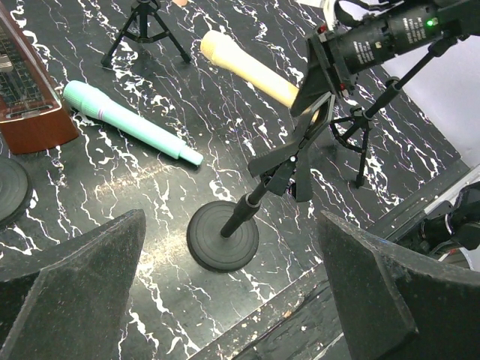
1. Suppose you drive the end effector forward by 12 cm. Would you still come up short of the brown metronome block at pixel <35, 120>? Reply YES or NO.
YES.
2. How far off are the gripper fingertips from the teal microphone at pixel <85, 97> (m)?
0.400 m.
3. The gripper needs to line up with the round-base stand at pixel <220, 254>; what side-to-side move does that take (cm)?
1.8 cm left.
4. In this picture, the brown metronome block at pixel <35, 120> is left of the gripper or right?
Left.
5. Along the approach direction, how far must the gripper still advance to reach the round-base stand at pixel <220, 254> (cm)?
10.9 cm.
